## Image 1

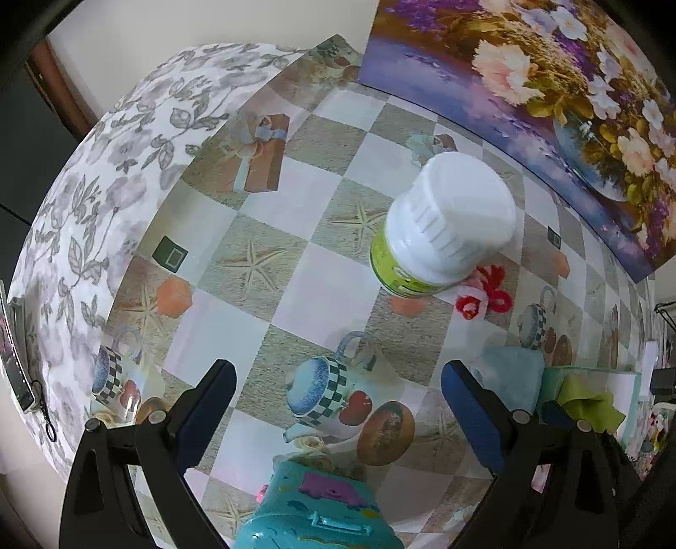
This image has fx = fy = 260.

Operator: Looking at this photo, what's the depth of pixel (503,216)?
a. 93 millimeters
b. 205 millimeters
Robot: a.
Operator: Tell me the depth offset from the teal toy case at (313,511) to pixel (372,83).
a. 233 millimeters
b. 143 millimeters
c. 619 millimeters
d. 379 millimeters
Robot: b.
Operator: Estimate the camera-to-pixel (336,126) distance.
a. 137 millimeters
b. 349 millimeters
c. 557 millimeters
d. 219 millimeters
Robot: d.
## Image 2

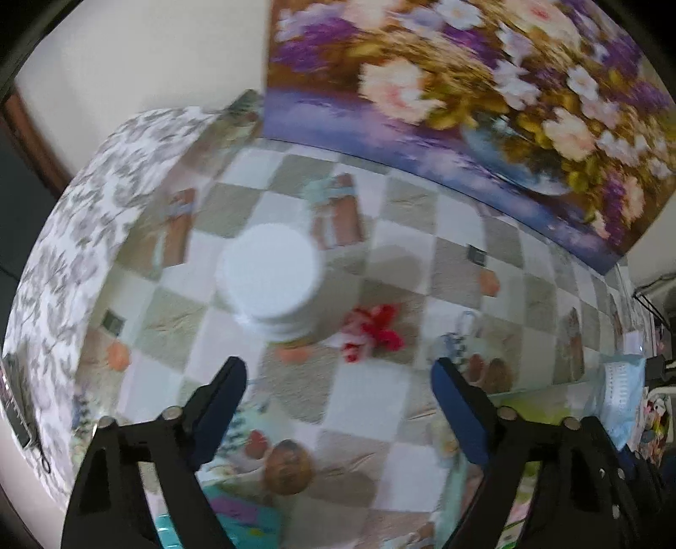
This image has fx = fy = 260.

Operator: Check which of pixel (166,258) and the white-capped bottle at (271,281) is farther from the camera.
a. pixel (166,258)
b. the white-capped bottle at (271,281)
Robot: a.
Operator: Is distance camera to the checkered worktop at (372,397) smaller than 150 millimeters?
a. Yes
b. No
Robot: b.
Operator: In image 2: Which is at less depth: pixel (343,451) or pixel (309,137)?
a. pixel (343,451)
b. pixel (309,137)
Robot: a.
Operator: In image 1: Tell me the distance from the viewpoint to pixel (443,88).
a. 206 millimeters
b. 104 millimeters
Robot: a.
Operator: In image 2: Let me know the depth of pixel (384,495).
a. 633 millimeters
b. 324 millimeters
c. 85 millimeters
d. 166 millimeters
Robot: d.
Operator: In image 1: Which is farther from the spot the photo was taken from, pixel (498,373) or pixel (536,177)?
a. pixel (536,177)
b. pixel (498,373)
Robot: a.
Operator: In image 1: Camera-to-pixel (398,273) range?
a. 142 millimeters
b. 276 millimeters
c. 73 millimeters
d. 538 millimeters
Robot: a.
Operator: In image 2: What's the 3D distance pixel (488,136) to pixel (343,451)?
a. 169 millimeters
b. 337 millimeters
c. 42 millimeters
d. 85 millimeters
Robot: b.
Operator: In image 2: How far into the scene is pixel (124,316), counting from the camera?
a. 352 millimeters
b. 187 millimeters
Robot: b.
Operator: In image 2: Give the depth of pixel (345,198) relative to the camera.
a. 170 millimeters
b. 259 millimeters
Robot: b.
